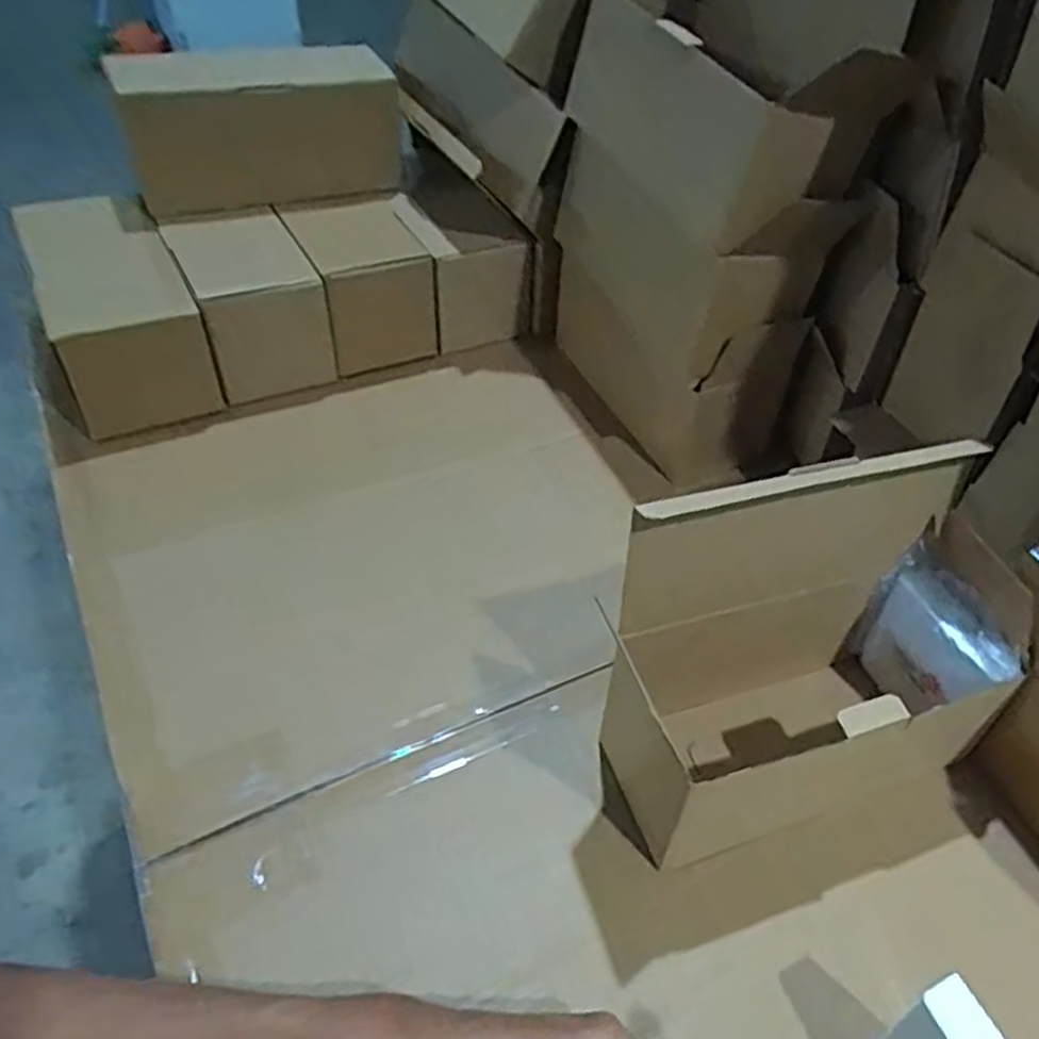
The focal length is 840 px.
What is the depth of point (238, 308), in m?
0.656
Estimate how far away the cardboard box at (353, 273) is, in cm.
75.1
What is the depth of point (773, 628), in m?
0.413
